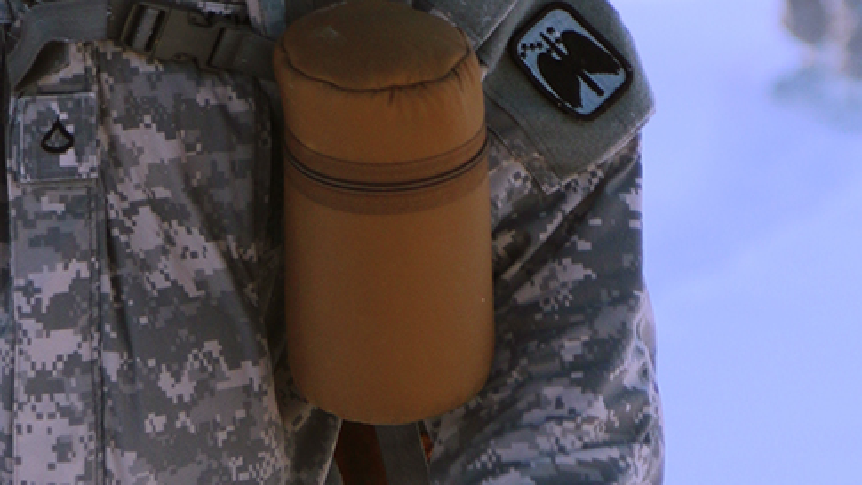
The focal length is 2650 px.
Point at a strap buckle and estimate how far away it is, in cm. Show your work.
Position in the image: (178, 36)
Endpoints: (123, 23), (237, 48)
Apparent span = √((237 - 123)² + (48 - 23)²) = 117 px
True span ≈ 7.3 cm
Distance from the camera = focal length × true span / apparent span = 2650 × 7.3 / 117 = 165.3 cm
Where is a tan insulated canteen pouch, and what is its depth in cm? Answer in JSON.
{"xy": [386, 210], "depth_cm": 162.6}
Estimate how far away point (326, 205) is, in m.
1.636
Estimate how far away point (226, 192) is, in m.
1.700
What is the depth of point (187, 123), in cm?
168.9
